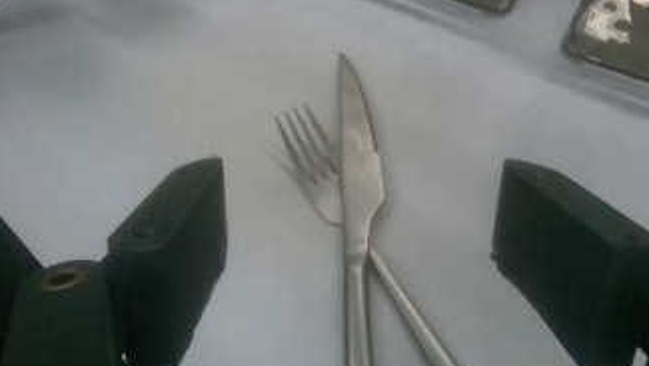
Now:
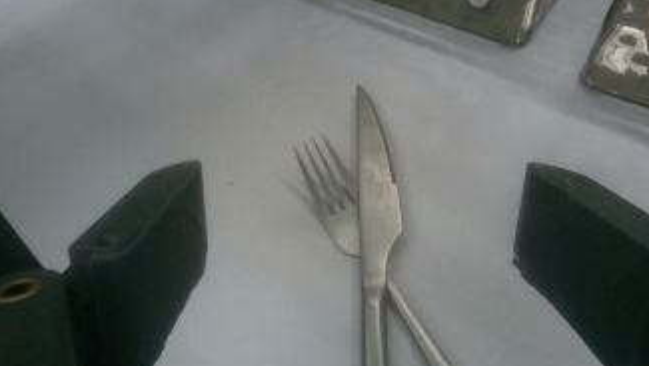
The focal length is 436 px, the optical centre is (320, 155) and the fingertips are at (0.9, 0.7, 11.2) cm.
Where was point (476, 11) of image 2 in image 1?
out of view
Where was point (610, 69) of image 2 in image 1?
[592, 36]
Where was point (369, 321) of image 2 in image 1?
[351, 288]
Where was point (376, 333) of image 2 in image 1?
[358, 299]
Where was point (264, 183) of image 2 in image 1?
[246, 153]
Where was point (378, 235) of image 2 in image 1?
[360, 203]
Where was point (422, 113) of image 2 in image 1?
[404, 81]
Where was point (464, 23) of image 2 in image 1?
out of view
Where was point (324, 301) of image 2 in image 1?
[307, 269]
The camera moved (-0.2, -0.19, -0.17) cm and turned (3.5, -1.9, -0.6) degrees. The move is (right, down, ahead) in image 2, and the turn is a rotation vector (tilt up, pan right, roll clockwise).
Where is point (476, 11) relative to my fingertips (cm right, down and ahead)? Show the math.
Same point in image 1: out of view, so can't triangulate
Estimated depth ≈ 25.9 cm
Right of the camera = (x − centre x) × depth / focal length = (476 − 320) × 25.9 / 436 = 9.3 cm
Down from the camera = (y − centre y) × depth / focal length = (11 − 155) × 25.9 / 436 = -8.6 cm
Offset = (right, down, depth) − fingertips = (9.3, -8.6, 25.9) − (0.9, 0.7, 11.2) = (8.4, -9.3, 14.7) cm
Is that point where the fingertips would close? no
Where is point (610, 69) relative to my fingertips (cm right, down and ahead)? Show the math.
Same point in image 1: (592, 36)
Lens distortion: small
Corrected for the turn = (592, 36) rotated by (-3.5, 1.9, 0.6) degrees = (609, 65)
Disparity in y = 65 − 69 = -4 px, too small to triangulate
Estimated depth ≈ 22.3 cm
Right of the camera ≈ 15.0 cm
Down from the camera ≈ -4.5 cm
Offset = (right, down, depth) − fingertips = (15.0, -4.5, 22.3) − (0.9, 0.7, 11.2) = (14.1, -5.2, 11.1) cm
Is that point where the fingertips would close? no
